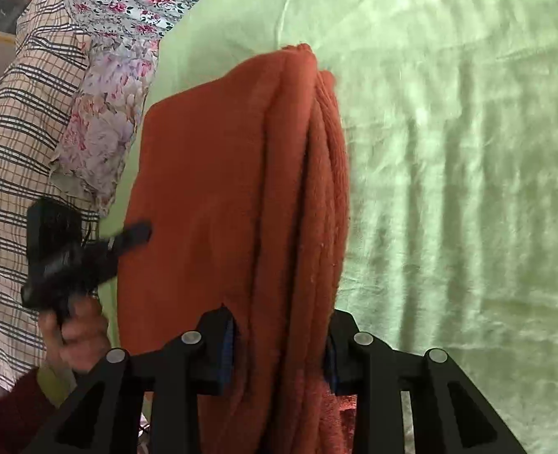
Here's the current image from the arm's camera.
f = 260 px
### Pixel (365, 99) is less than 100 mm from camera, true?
No.

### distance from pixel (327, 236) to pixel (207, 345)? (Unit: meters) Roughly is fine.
0.06 m.

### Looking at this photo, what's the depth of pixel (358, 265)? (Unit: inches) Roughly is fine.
5 in.

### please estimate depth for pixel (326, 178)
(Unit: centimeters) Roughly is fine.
9 cm.

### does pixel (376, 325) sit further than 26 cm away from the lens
No.

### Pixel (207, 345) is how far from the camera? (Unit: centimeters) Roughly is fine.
8 cm.

